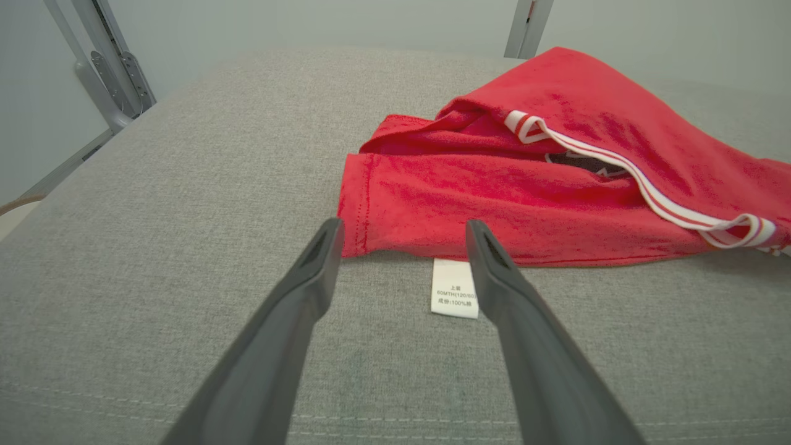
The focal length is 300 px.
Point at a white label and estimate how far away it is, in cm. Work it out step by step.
Pixel: (454, 287)
Endpoints: (453, 315), (457, 261)
Size in pixels = sqrt((457 - 453)^2 + (315 - 261)^2) = 54 px
Actual size: about 3.2 cm
Distance from the camera = focal length * actual size / size in pixels = 300 * 3.2 / 54 = 17.8 cm
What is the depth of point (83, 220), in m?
0.193
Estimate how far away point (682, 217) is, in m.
0.181
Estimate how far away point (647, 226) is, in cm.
17.5
